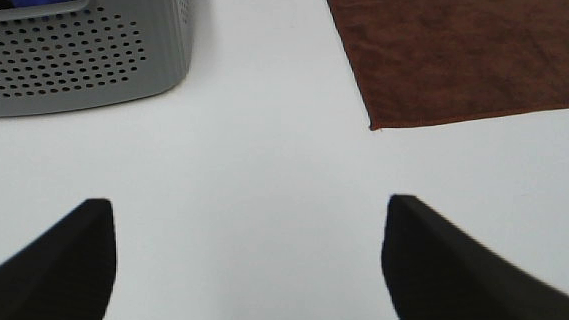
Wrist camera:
How far are you from the grey perforated basket near (79, 34)? Measure from the fingertips. In cm, please. Leave out the unit. -> 31.3
